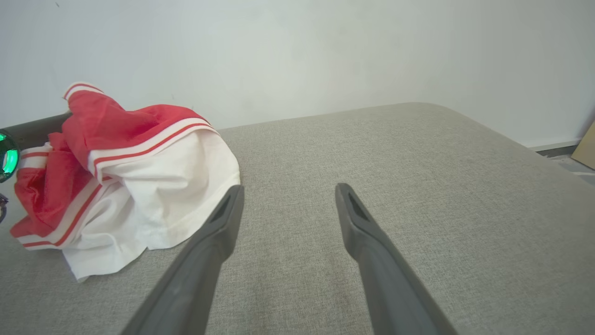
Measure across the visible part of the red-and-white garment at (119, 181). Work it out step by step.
Actual span ≈ 16.5 cm
Opposite edges: (65, 256), (175, 106)
Span in pixels = √((175 − 65)² + (256 − 106)²) = 186 px
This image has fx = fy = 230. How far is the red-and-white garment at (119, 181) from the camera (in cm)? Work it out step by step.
Depth = focal length × actual span ÷ span in pixels = 230 × 16.5 ÷ 186 = 20.4 cm
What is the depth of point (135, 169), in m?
0.19
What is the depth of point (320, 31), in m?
0.48
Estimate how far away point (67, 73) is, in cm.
46.3
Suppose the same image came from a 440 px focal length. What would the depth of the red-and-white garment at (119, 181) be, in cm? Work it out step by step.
Depth = focal length × actual span ÷ span in pixels = 440 × 16.5 ÷ 186 = 39.0 cm
